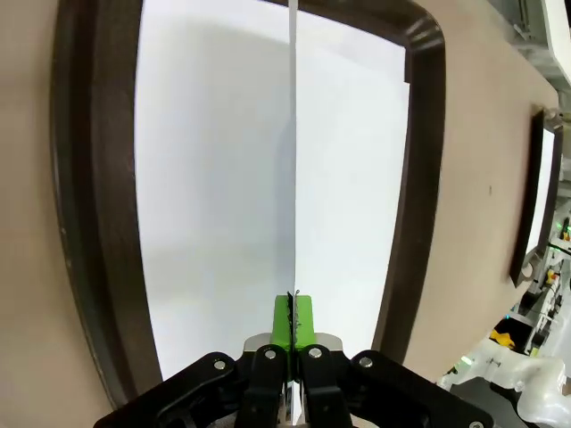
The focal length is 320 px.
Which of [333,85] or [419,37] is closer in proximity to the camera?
[333,85]

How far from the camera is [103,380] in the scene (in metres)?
0.167

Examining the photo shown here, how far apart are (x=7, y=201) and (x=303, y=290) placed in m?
0.210

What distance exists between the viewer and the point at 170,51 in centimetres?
14.3

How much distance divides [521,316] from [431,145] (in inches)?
103.32

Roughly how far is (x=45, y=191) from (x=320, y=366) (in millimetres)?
158

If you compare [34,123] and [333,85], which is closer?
[34,123]

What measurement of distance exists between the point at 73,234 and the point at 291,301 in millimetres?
113

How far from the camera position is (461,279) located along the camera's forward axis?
424 millimetres

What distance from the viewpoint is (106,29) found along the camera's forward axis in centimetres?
12.6

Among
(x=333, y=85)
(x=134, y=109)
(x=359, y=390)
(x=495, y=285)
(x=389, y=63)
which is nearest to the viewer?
(x=359, y=390)

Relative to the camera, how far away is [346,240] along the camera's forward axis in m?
0.253

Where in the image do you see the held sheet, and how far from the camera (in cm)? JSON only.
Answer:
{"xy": [293, 178], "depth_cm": 20.4}

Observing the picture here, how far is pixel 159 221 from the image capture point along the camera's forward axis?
0.168m

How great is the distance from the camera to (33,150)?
13.0 centimetres

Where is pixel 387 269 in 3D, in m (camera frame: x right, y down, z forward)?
(0.098, 0.049, 0.296)

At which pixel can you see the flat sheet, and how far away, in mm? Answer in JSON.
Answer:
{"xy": [205, 205], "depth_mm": 179}

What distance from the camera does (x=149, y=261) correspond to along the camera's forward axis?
17.0 centimetres

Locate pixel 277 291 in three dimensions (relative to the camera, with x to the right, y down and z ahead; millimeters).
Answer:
(-5, 52, 227)
